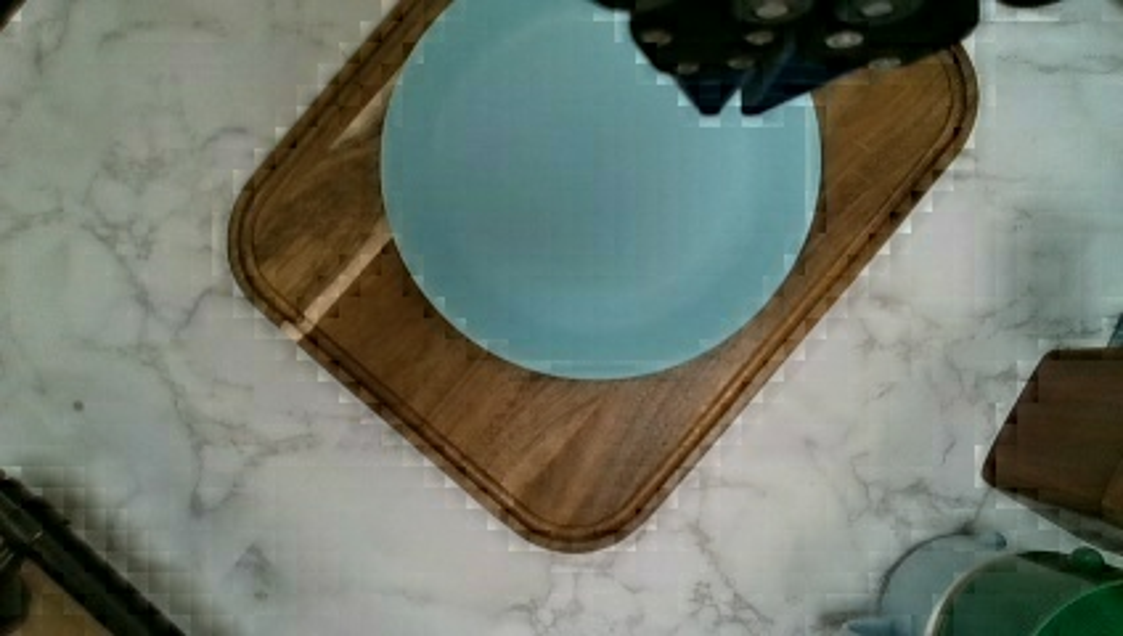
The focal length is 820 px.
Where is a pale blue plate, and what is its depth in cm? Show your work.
Position in the image: (602, 213)
Edges: (391, 110), (777, 285)
Size in the image = √((777 - 391)² + (285 - 110)²) = 424 px
Actual size ≈ 24.5 cm
Depth = focal length × actual size / size in the image = 820 × 24.5 / 424 = 47.4 cm
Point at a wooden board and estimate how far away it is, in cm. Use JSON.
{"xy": [570, 451], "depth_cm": 48.2}
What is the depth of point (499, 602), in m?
0.482
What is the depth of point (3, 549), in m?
0.433
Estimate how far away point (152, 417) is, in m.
0.500
